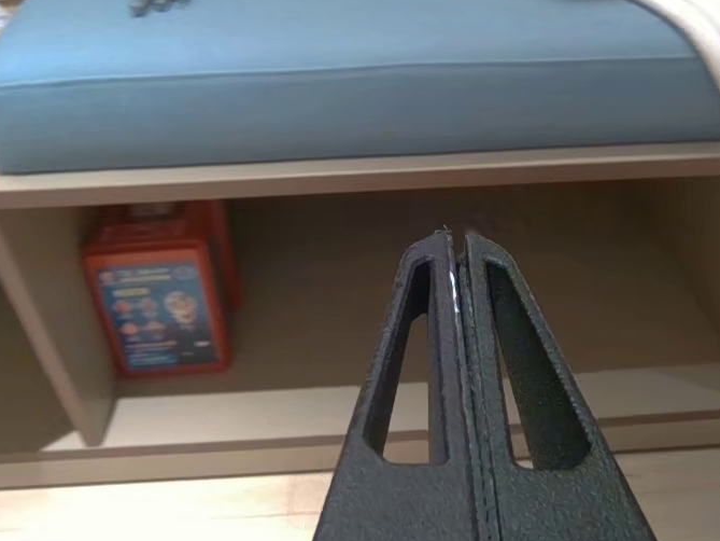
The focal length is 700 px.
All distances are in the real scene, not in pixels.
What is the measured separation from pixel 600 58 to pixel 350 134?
212 mm

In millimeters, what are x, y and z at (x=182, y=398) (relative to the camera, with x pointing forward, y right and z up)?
(863, -215, -155)

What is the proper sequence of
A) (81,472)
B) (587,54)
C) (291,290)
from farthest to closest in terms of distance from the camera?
(291,290)
(81,472)
(587,54)

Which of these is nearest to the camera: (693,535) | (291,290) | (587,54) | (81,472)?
(587,54)

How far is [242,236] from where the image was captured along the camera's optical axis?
3.565 ft

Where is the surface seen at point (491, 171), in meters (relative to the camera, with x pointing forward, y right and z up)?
(0.595, 0.113, 0.085)

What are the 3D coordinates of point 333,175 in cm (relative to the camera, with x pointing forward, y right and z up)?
(59.3, -2.1, 8.1)

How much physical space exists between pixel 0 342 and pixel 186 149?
20.65 inches

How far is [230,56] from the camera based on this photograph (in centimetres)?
56.5

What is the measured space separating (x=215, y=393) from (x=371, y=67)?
1.555ft

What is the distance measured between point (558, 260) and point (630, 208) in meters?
0.180

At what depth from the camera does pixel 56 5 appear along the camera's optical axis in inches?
25.20

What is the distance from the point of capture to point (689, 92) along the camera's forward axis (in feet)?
1.888

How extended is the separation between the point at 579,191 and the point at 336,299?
457mm

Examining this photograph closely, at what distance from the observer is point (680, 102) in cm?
58.0

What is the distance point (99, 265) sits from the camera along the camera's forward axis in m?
0.783

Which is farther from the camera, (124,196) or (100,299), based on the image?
(100,299)

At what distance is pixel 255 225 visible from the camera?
1.110m

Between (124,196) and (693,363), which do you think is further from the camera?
(693,363)

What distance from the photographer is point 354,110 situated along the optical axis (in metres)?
0.578

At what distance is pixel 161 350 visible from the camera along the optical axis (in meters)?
0.862

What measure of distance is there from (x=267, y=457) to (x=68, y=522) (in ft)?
0.795

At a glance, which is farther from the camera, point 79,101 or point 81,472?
point 81,472
